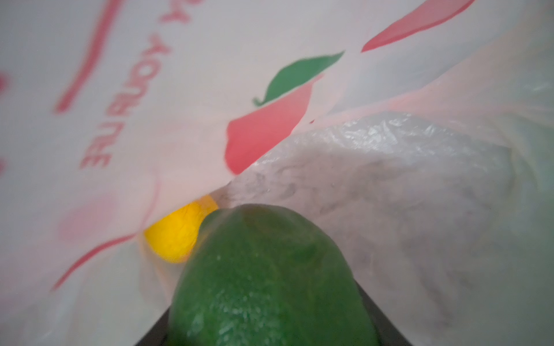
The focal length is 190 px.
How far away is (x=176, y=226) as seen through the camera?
0.504 ft

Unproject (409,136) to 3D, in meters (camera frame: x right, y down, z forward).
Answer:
(0.129, -0.030, 0.183)

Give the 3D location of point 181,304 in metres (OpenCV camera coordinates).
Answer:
(-0.031, 0.043, 0.067)

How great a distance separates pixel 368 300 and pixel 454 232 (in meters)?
0.129

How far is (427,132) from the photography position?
0.180 m

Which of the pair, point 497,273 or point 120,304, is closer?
point 497,273

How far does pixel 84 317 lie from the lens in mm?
209

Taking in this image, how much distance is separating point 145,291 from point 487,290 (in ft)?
0.954

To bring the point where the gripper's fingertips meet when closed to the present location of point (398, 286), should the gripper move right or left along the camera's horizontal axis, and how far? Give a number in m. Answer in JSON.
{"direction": "right", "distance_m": 0.097}

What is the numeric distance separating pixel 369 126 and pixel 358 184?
2.35 inches

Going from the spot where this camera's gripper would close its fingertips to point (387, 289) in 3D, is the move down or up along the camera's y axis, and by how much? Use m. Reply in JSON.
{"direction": "down", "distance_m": 0.034}

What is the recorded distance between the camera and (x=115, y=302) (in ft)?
0.673

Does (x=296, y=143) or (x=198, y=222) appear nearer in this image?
(x=198, y=222)

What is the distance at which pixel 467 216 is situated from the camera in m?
0.151

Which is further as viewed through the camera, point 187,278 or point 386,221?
point 386,221

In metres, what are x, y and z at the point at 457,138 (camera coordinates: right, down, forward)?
(0.164, -0.027, 0.171)

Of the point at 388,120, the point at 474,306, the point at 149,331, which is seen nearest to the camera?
the point at 149,331

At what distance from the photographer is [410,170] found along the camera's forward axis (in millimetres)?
173

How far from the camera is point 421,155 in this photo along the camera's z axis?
0.572 feet

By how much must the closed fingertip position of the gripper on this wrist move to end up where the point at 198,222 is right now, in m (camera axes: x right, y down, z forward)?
(-0.059, -0.012, 0.062)

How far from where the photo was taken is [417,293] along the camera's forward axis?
5.63 inches

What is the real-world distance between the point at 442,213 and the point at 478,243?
0.027 m

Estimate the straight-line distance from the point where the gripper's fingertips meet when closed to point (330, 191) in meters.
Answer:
0.111

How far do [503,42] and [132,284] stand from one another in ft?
1.446

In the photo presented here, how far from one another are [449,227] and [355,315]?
5.52 inches

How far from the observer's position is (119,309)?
0.201 m

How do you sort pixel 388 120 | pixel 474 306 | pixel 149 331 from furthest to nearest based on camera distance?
1. pixel 388 120
2. pixel 474 306
3. pixel 149 331
